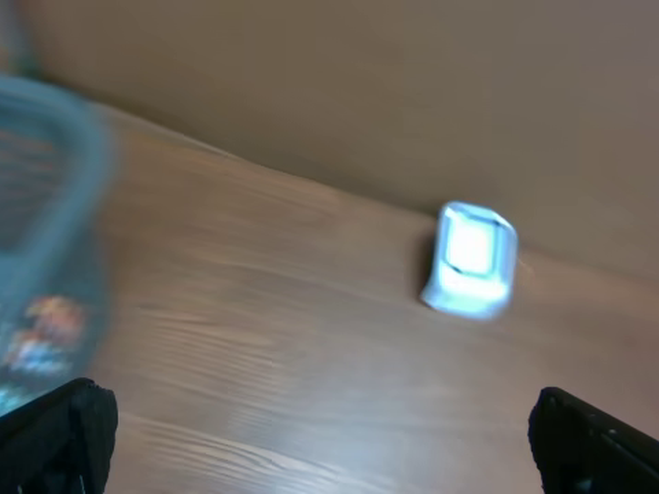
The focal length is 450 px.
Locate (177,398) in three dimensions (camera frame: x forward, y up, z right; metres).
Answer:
(0.485, -0.167, -0.167)

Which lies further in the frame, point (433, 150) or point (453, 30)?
point (433, 150)

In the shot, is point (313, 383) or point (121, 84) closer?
point (313, 383)

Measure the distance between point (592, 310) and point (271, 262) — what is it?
1.564 feet

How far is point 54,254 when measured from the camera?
0.808 ft

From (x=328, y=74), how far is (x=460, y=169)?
0.221 metres

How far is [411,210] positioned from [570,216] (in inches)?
8.76

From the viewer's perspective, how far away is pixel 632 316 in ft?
2.209

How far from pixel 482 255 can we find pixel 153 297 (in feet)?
1.366

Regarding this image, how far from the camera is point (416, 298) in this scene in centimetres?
61.2

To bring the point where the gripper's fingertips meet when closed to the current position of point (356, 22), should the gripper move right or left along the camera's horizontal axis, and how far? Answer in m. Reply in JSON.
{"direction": "right", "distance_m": 0.032}

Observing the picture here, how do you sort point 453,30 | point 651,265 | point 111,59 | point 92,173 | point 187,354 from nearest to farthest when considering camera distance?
point 92,173
point 453,30
point 187,354
point 111,59
point 651,265

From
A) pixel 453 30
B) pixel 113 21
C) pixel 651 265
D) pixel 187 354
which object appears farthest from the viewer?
pixel 651 265

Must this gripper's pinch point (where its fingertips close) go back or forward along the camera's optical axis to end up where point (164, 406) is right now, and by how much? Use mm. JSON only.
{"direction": "forward", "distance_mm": 382}

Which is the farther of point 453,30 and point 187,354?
point 187,354

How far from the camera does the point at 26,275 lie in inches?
9.41

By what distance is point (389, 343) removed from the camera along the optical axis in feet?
1.869

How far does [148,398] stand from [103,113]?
446 millimetres

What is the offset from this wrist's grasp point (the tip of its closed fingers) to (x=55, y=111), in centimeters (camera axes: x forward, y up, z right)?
(19.3, 12.3, -17.7)

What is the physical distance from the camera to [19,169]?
0.351 metres

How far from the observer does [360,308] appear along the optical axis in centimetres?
58.7

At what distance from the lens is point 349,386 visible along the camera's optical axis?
53.2 cm

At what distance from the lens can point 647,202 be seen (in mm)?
585

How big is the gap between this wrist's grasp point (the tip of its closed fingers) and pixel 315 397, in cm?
44.5

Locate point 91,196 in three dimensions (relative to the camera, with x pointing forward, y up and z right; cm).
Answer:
(26.8, 3.1, -14.6)

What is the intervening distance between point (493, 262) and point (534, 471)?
0.251 metres

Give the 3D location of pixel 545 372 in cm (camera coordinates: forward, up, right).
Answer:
(59.6, -16.7, 28.7)
